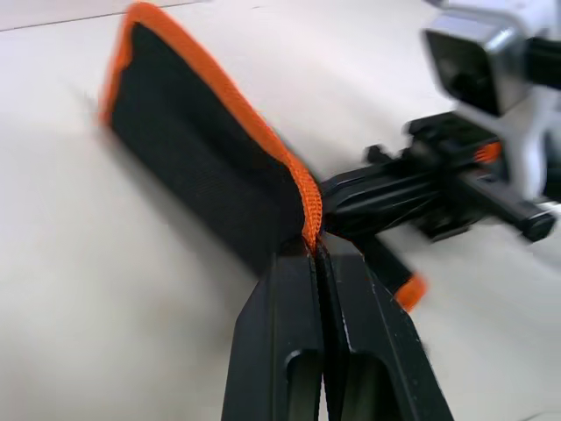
Check whether the spot at 149,335 lies at a greater depth than the spot at 228,237. True or false? false
Determine whether the spot at 415,297 or the spot at 310,188 is closer to the camera. the spot at 310,188
From the camera, how far is the spot at 308,317? A rough figure will do. 62 millimeters
Give me the depth of the spot at 370,211. A rough figure will do. 163 millimeters
camera to the spot at 159,272 distance pls
A rough figure will do. 137 millimeters
